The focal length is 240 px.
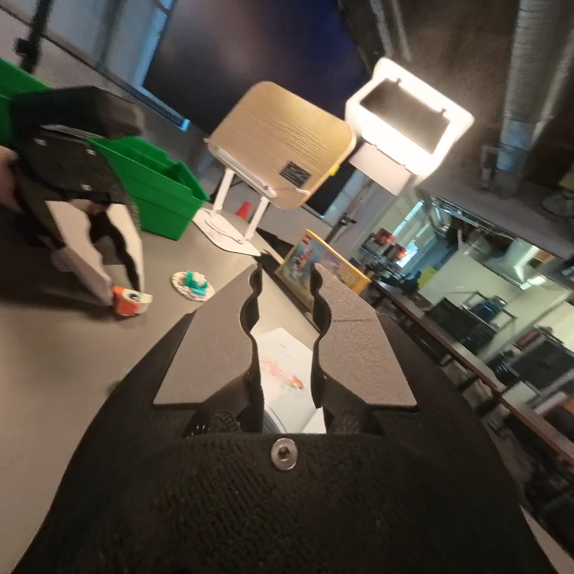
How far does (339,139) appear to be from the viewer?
0.53 m

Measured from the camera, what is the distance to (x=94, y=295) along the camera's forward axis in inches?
9.77

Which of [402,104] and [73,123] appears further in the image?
[402,104]

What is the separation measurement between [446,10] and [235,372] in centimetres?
382.0

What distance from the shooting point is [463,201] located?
169.82 inches

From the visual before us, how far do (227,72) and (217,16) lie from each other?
0.19 m

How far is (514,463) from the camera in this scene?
2.75 meters

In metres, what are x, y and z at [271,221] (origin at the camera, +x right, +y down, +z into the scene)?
(-0.250, -1.076, 3.986)

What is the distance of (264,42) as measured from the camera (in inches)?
48.80

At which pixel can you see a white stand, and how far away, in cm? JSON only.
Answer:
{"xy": [279, 146], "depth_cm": 57.1}

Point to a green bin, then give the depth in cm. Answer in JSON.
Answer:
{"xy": [149, 180], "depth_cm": 35.9}

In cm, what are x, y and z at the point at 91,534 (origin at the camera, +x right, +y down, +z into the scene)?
(-3.3, 4.1, 4.0)

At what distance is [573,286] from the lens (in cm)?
410.2

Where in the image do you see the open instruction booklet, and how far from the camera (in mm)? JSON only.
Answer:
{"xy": [285, 366], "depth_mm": 329}

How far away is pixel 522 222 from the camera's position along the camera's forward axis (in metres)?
3.80

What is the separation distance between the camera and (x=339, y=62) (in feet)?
4.89

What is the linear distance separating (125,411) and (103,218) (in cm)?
26.3

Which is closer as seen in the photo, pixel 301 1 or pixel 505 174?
pixel 301 1

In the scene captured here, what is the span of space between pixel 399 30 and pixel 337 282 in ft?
11.03

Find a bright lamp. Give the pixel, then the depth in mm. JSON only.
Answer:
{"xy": [407, 124], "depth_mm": 456}

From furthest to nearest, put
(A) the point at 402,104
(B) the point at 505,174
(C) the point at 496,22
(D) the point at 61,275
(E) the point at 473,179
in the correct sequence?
(E) the point at 473,179 → (B) the point at 505,174 → (C) the point at 496,22 → (A) the point at 402,104 → (D) the point at 61,275
